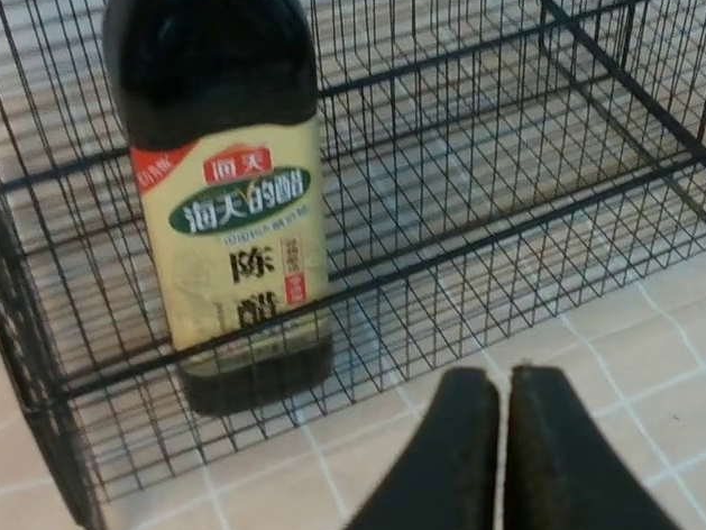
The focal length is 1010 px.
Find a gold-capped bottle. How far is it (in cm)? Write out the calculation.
Pixel: (203, 33)
Opposite edges: (121, 120), (316, 73)
Span in pixels = sqrt((316 - 121)^2 + (120 - 73)^2) = 201 px
Physical span ≈ 6.4 cm
Distance from the camera = focal length * physical span / span in pixels = 1010 * 6.4 / 201 = 32.2 cm
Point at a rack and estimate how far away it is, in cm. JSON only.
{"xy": [572, 122], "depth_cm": 63.6}
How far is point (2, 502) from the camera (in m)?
0.45
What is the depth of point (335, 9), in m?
0.71
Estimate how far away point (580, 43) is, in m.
0.69
